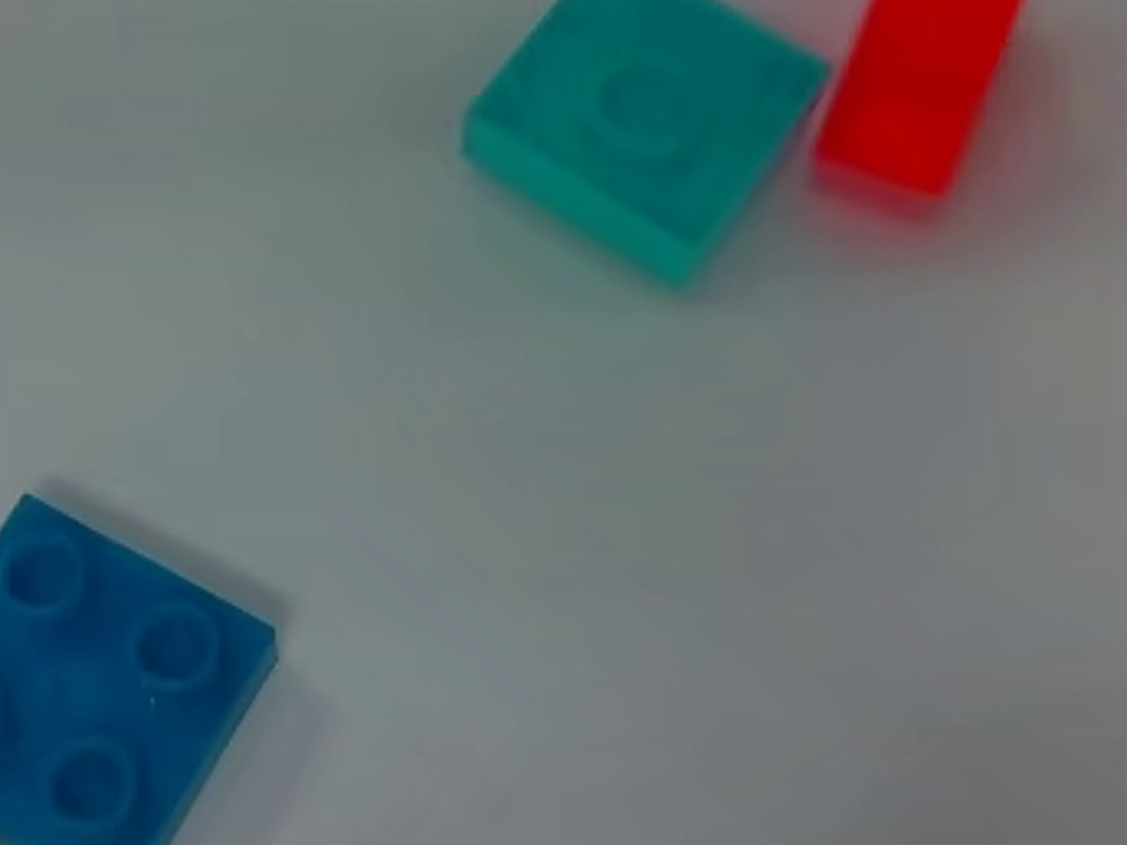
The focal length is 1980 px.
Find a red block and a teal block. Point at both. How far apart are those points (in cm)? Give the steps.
Red block: pixel (948, 4), depth ~ 22.4 cm
Teal block: pixel (647, 103), depth ~ 22.7 cm
Difference in the image plane ~ 3.5 cm
Depth difference = 22.7 - 22.4 = 0.3 cm
Straight-line distance = sqrt(difference in the image plane**2 + depth difference**2) = sqrt(3.5**2 + 0.3**2) = 3.5 cm
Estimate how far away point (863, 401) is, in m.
0.22
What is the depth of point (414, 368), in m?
0.22
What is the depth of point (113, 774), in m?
0.19
